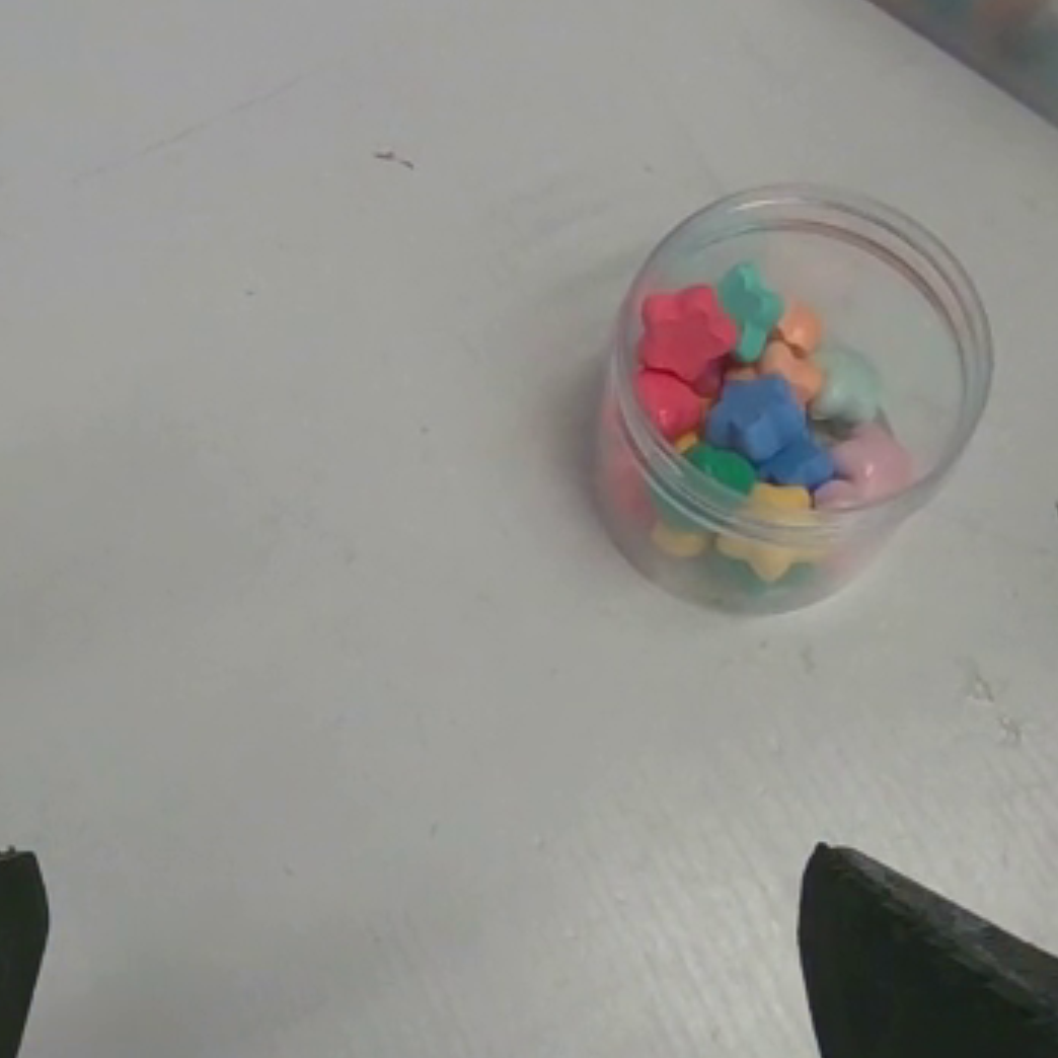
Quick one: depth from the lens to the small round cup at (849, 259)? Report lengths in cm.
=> Estimated at 30.5 cm.
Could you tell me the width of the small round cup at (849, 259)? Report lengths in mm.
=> 83 mm or so.
